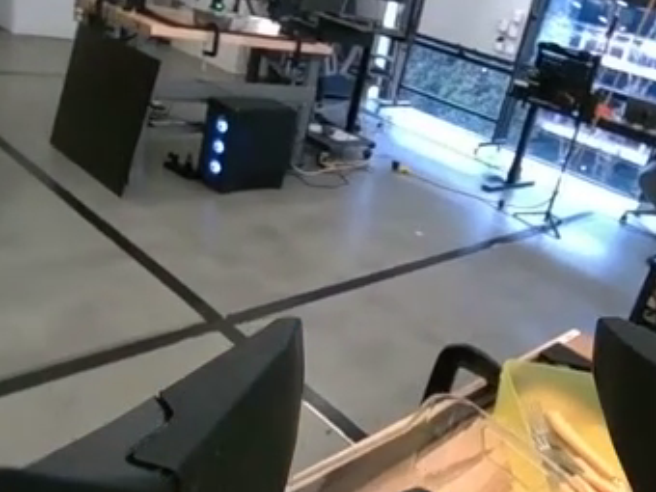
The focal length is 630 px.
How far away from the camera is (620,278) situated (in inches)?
141.86

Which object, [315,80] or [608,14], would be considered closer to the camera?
[315,80]

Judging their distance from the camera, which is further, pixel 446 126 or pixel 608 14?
pixel 446 126

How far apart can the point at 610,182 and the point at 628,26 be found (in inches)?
46.47

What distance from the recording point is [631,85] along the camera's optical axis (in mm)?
4486

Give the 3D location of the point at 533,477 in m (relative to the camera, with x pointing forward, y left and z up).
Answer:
(0.645, -0.218, -0.246)

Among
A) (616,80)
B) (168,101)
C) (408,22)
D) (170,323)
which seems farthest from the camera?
(408,22)

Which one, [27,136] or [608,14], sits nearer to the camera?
[27,136]

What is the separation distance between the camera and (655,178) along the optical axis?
4059mm

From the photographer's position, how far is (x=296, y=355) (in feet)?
0.327

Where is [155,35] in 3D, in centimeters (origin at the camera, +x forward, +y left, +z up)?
(312.1, 83.2, 102.4)

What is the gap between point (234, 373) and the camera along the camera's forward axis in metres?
0.084

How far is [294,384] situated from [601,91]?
4.645 meters

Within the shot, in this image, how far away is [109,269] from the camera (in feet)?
8.463

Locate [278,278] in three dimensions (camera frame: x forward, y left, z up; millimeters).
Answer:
(2801, 209, -144)

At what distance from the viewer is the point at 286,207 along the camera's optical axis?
3.588m

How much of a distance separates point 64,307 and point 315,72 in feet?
7.629

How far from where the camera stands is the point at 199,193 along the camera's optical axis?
350.9cm

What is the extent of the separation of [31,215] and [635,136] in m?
3.672

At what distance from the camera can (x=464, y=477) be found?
2.090ft

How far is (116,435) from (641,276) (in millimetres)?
4145

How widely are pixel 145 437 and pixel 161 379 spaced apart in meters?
2.059

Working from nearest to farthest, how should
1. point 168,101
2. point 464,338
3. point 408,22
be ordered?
1. point 464,338
2. point 168,101
3. point 408,22
